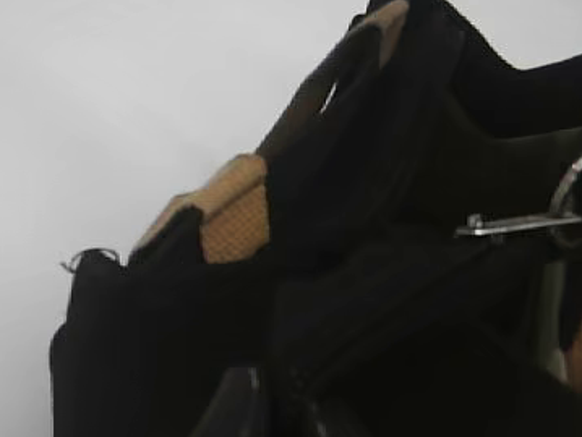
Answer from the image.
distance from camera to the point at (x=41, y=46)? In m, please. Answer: 0.492 m
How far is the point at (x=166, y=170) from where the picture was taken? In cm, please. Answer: 44.5 cm
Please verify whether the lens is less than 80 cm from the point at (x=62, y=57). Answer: Yep
